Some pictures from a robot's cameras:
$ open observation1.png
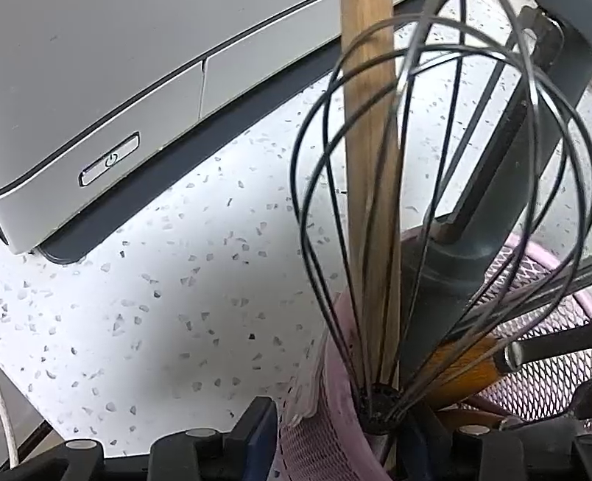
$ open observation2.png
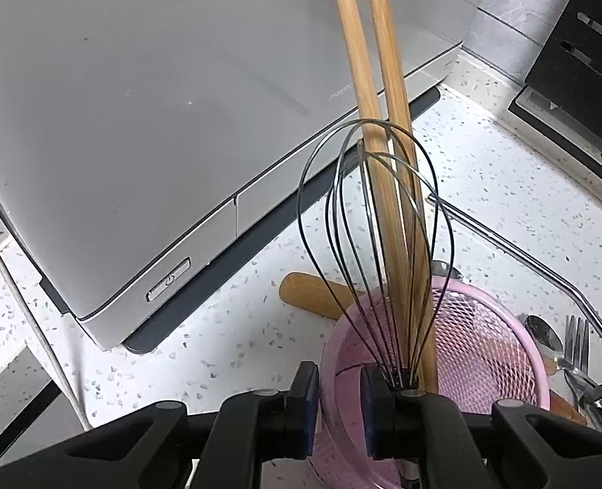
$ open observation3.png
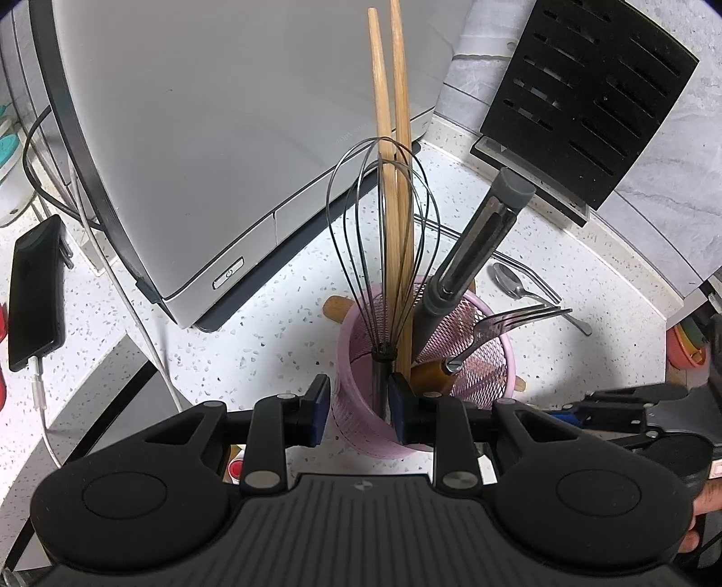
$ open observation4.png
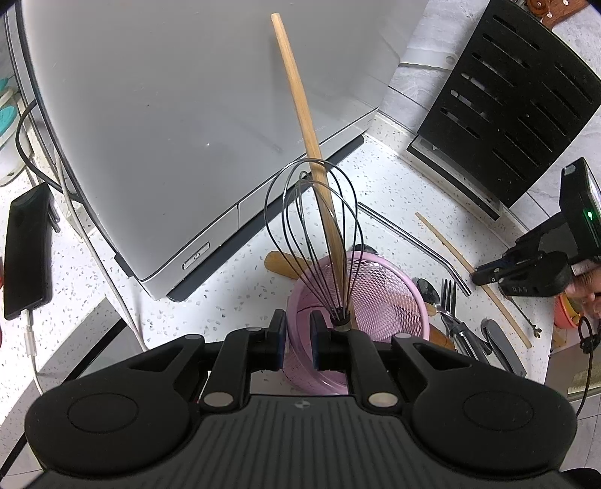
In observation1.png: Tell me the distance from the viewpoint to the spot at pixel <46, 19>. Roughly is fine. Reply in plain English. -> The spot at pixel <46, 19> sits 13 cm from the camera.
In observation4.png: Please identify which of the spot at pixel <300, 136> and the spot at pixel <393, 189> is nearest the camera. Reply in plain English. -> In the depth comparison of the spot at pixel <300, 136> and the spot at pixel <393, 189>, the closer one is the spot at pixel <300, 136>.
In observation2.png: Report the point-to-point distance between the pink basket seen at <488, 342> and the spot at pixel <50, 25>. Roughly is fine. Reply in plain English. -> Between the pink basket seen at <488, 342> and the spot at pixel <50, 25>, the distance is 18 cm.
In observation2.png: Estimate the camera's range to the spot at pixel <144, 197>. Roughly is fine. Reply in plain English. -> The estimated depth of the spot at pixel <144, 197> from the camera is 16 cm.
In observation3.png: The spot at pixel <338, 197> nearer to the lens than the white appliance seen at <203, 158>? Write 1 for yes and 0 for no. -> 0
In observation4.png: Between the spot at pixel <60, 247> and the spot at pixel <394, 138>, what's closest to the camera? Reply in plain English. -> Comparing the spot at pixel <60, 247> and the spot at pixel <394, 138>, the smaller distance from the camera belongs to the spot at pixel <60, 247>.
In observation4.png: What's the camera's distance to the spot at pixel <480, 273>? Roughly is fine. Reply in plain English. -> Measured from the camera, the spot at pixel <480, 273> is 29 cm away.
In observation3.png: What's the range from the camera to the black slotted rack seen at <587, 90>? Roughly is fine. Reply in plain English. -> The photo places the black slotted rack seen at <587, 90> at a depth of 22 cm.
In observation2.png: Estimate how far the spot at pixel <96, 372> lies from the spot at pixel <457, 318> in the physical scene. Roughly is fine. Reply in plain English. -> The straight-line distance between the spot at pixel <457, 318> and the spot at pixel <96, 372> is 19 cm.
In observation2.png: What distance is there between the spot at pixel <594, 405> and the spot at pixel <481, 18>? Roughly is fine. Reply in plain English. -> Measured point to point, the spot at pixel <594, 405> and the spot at pixel <481, 18> are 33 cm apart.
